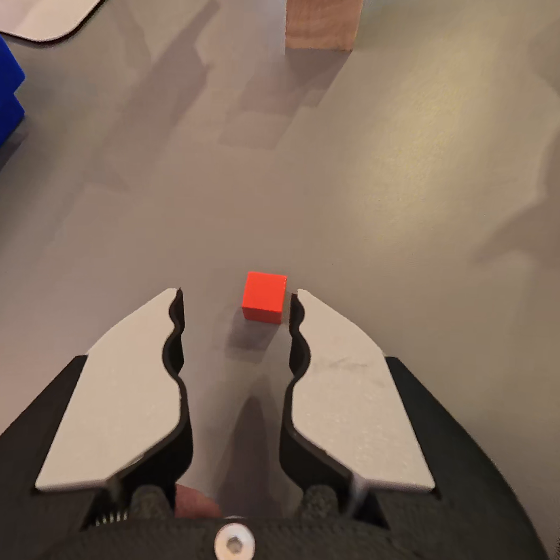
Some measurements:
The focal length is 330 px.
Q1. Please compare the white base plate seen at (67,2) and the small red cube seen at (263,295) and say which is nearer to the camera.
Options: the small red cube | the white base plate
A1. the small red cube

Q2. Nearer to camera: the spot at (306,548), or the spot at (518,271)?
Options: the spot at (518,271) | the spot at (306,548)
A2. the spot at (306,548)

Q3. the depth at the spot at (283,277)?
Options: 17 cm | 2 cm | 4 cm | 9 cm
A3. 17 cm

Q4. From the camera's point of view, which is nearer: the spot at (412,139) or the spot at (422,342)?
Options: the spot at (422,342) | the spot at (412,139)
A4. the spot at (422,342)

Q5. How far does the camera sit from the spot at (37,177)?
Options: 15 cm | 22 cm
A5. 22 cm

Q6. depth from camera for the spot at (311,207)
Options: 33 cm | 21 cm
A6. 21 cm

